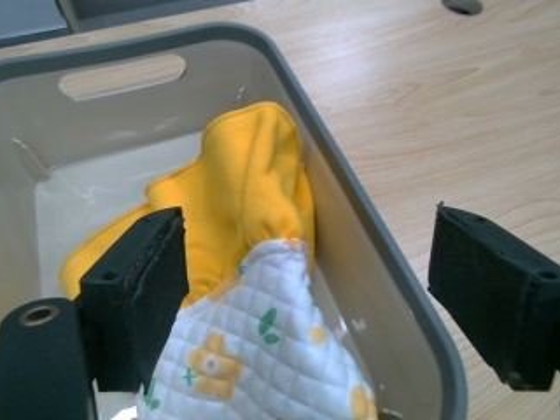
Operator: In this picture, how far from the camera is the grey plastic bin near (354, 188)? Spell it out.
Robot: Seven inches
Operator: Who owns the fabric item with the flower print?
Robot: Can't tell from the photo.
Operator: Using depth, how far is pixel (345, 46) from pixel (469, 18)? Spell it out.
Robot: Six inches
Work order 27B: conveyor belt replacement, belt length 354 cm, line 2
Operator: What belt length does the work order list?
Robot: The work order lists a belt length of 354 cm.
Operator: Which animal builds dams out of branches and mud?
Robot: Beavers build dams out of branches and mud.
Operator: I'm wondering how far the orange cloth near (249, 191) is from the grey plastic bin near (354, 188). Spell it out.
Robot: Two inches
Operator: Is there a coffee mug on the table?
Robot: No, there's no coffee mug on the table.
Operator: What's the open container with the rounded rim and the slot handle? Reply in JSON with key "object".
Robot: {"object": "plastic bin"}
